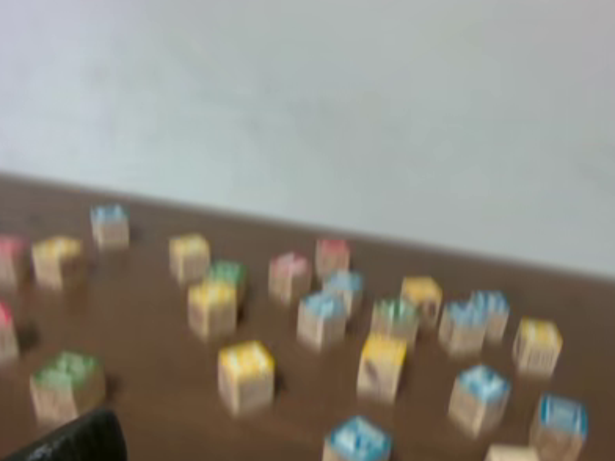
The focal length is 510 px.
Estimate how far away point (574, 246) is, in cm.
62.0
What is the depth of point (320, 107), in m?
0.583
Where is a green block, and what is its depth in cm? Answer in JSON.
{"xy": [69, 372], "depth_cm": 31.9}
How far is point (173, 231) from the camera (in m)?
0.582
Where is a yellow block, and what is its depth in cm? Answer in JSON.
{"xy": [247, 359], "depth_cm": 35.2}
